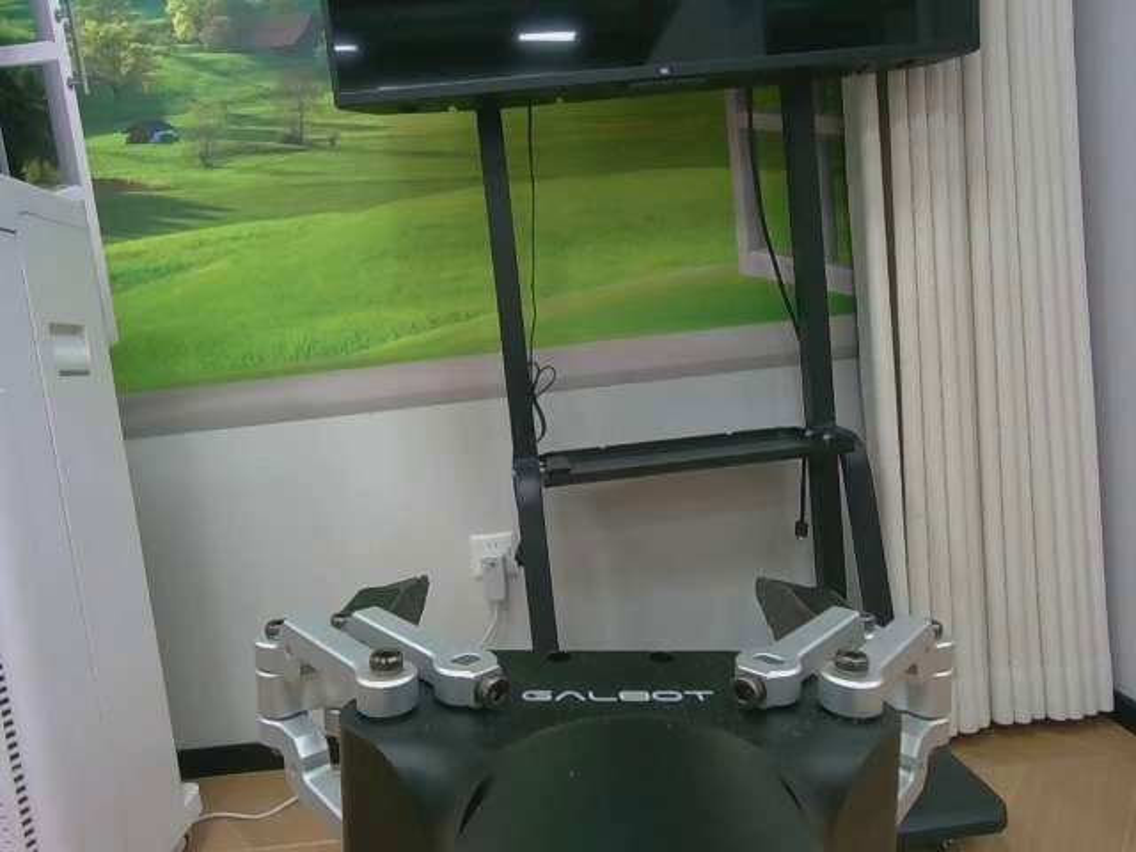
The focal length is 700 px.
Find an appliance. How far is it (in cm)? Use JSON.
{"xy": [435, 54], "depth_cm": 99.3}
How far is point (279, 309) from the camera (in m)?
1.289
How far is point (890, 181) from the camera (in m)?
1.161
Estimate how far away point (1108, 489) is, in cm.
120.6
